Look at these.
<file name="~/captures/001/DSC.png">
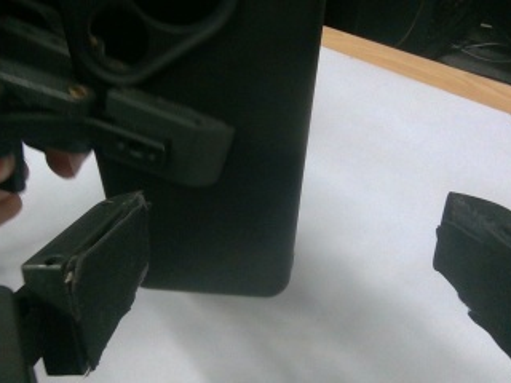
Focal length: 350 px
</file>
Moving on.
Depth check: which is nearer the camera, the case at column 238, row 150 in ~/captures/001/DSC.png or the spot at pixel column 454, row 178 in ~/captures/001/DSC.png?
The case at column 238, row 150 in ~/captures/001/DSC.png, by the look of it.
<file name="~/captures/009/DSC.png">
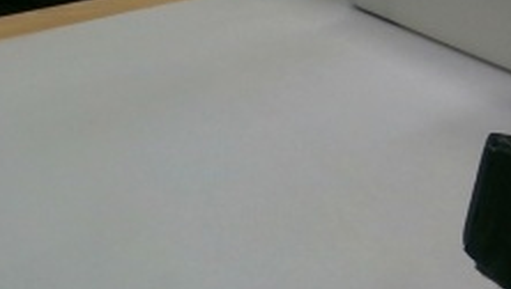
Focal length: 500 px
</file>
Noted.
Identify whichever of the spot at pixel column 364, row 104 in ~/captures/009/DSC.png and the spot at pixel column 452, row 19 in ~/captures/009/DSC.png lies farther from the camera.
It's the spot at pixel column 452, row 19 in ~/captures/009/DSC.png.
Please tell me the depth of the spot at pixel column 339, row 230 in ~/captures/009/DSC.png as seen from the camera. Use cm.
Its depth is about 26.2 centimeters.
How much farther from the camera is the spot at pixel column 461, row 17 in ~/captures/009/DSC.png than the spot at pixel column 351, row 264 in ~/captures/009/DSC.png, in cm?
Close to 18.7 centimeters.
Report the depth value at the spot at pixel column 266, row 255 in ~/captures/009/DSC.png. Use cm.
Roughly 24.1 centimeters.
